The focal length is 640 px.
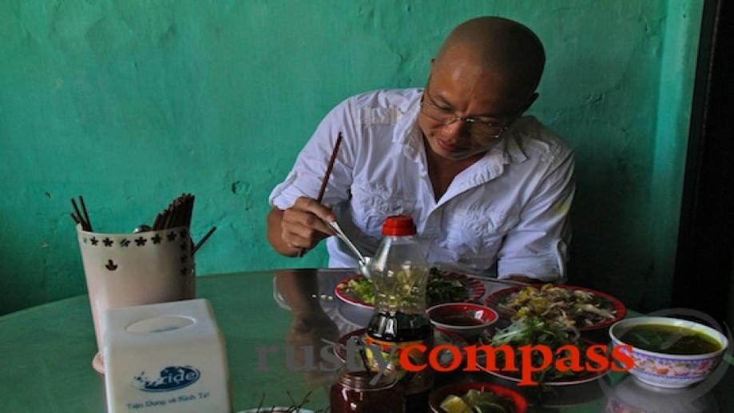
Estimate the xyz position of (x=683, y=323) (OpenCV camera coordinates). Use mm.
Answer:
(548, 202, 1107)

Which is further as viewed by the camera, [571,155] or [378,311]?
[571,155]

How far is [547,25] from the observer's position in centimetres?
210

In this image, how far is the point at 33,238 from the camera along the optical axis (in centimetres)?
223

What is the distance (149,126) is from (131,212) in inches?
12.4

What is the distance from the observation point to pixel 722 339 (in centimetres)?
103

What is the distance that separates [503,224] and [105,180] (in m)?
1.35

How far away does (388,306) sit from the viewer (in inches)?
40.1

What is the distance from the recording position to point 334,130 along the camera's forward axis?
1973 mm

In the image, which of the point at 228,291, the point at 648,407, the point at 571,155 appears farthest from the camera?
the point at 571,155

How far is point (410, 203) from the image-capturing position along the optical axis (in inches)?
78.8

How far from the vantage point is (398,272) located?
1.14 meters

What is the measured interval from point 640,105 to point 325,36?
1.09 m

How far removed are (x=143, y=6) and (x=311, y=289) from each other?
1.15 metres

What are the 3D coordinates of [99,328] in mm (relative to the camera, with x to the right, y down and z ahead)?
(-438, 200, 1046)

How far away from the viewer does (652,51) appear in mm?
2117

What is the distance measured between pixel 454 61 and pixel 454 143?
0.71 feet

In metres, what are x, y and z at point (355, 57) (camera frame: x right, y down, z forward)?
(-0.04, -0.50, 2.14)

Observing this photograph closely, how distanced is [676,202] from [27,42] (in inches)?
86.9

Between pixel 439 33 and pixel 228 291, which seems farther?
pixel 439 33

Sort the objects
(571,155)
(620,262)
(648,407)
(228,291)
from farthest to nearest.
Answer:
(620,262) → (571,155) → (228,291) → (648,407)

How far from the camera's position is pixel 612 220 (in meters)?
2.31
